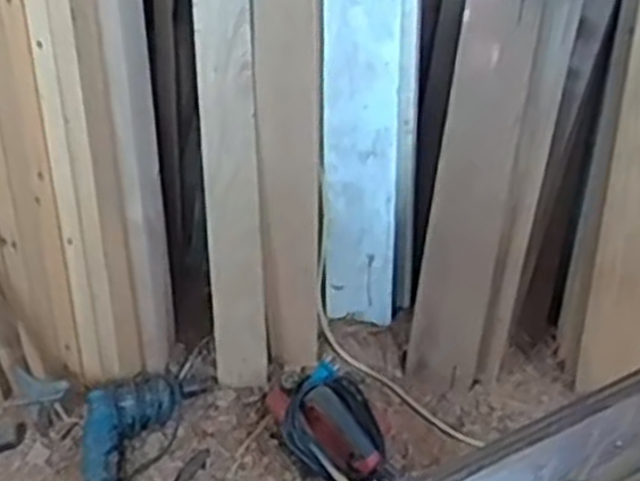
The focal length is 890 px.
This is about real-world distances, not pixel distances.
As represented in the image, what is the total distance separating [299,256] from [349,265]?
135 millimetres

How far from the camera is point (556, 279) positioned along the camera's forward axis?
1639 millimetres

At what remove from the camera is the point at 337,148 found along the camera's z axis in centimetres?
154.9

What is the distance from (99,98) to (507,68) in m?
0.649

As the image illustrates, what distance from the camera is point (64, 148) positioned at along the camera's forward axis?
140.1 centimetres

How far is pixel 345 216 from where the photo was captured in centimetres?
161.2

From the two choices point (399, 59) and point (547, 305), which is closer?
point (399, 59)

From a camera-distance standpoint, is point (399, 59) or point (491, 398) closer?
point (399, 59)

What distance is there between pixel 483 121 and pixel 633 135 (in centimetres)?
23.0

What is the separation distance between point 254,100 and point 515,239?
510mm

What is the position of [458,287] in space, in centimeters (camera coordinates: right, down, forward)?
(24.2, 8.1, 158.6)

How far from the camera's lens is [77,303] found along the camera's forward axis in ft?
5.107

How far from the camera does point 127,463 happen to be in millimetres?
1512

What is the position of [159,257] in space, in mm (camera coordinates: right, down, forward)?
(-280, 30, 1544)

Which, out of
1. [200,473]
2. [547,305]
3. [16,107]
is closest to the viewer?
[16,107]

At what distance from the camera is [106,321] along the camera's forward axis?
157.9 cm

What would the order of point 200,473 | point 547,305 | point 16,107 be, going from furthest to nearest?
point 547,305, point 200,473, point 16,107

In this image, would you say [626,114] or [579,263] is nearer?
[626,114]

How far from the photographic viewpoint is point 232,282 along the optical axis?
154.0 cm

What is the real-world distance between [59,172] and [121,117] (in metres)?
0.146

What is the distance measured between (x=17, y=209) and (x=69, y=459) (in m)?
0.447

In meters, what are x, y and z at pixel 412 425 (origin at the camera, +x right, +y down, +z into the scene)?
(0.158, 0.321, 1.568)

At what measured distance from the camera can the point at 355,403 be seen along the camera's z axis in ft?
4.903
